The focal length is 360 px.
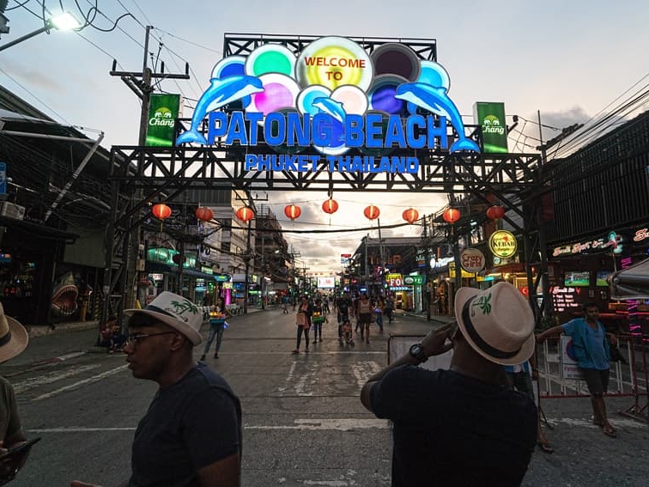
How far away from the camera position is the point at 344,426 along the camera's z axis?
5459 millimetres

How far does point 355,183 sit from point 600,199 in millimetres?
9997

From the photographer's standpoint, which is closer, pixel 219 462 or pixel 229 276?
pixel 219 462

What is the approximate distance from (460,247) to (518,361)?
95.8 feet

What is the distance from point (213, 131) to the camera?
12.8 meters

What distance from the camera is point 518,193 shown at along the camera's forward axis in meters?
14.2

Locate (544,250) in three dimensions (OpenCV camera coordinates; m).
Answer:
(8.18, 0.25, 13.15)

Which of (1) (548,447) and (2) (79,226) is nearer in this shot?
(1) (548,447)

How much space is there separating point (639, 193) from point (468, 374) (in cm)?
1507

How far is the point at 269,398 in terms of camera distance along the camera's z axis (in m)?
6.94

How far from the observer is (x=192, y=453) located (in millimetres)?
1578

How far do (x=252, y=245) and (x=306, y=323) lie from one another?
49492 mm

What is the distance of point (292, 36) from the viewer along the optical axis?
15662 mm

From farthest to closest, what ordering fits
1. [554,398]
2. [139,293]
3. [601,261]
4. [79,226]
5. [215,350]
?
[139,293] > [79,226] > [601,261] > [215,350] > [554,398]

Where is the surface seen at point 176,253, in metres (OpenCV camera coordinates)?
(-11.45, 0.79, 28.49)

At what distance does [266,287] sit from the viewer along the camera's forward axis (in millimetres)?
69987

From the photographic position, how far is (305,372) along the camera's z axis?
9.27m

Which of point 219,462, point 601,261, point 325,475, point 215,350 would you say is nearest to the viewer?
point 219,462

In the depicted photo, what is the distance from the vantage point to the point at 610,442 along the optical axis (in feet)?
15.6

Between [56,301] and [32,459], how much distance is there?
1641 cm

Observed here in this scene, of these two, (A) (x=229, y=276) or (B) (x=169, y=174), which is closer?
(B) (x=169, y=174)

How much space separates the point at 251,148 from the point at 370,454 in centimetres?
1106

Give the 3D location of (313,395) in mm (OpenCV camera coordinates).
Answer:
(-203, 2997, 7157)
